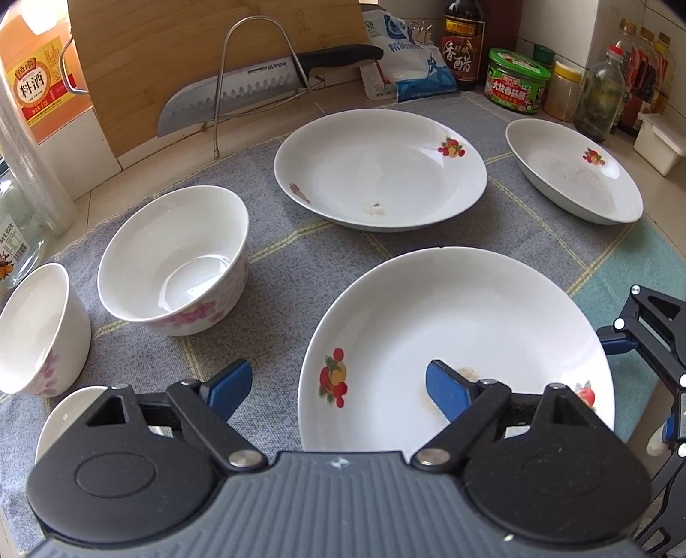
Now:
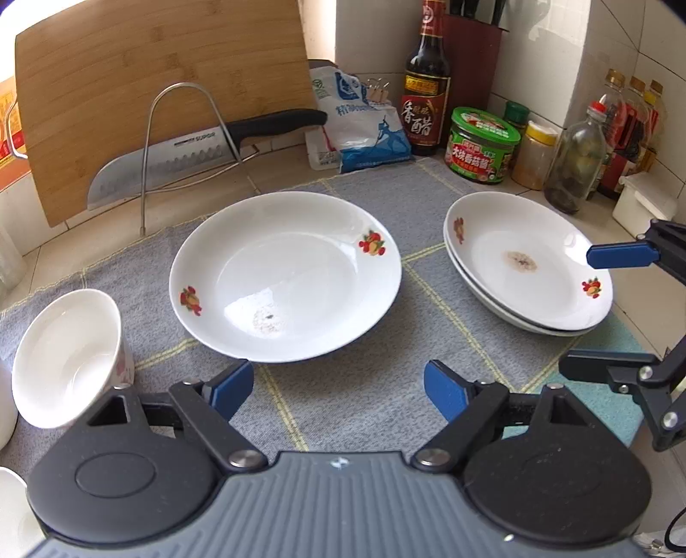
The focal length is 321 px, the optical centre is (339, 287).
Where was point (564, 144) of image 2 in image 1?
[588, 82]
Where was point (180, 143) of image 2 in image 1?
[253, 71]
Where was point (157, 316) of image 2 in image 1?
[256, 217]
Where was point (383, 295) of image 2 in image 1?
[472, 186]
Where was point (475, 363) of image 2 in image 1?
[552, 242]
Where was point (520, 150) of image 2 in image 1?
[550, 86]
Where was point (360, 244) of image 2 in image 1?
[439, 149]
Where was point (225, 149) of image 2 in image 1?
[294, 78]
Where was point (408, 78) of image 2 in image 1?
[448, 22]
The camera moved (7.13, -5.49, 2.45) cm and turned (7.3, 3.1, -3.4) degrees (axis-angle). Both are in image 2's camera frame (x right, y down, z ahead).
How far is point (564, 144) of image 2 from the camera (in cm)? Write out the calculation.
Match in image 1: (588, 82)
Lens distortion: too large to triangulate
Depth by eye ≈ 32.6 cm
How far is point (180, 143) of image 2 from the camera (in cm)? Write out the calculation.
Match in image 1: (253, 71)
Lens distortion: too large to triangulate
Depth by eye ≈ 28.5 cm
